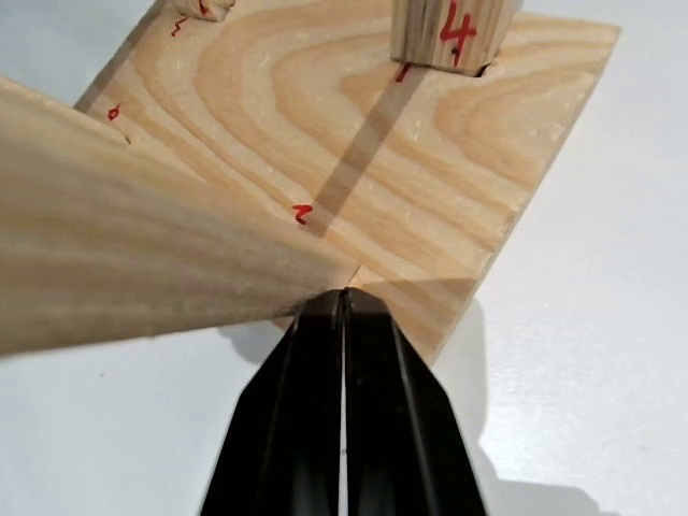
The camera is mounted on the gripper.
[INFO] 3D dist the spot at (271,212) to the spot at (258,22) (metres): 0.107
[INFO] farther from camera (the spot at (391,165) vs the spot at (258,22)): spot at (258,22)
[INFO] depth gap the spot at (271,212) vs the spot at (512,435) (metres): 0.032
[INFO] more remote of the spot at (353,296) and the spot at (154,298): spot at (353,296)
